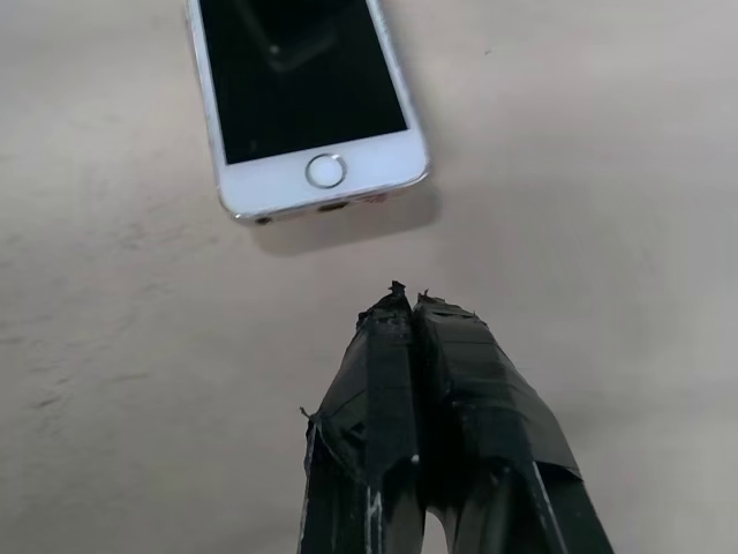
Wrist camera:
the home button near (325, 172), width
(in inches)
Maybe 0.4 in.
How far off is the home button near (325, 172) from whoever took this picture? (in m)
Looks like 0.123 m.
